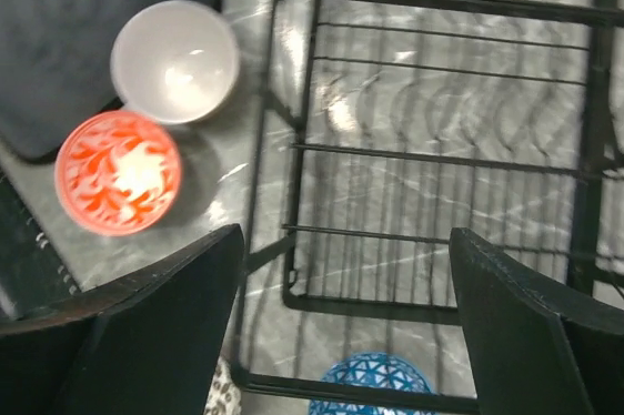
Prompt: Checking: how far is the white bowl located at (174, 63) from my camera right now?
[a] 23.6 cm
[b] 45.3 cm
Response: b

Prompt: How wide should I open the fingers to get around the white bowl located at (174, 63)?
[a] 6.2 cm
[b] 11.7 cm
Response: b

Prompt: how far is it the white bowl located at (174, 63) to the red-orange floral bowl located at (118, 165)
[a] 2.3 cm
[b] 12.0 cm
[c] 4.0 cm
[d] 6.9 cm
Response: b

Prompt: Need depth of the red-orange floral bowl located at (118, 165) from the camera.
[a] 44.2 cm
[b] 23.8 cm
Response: a

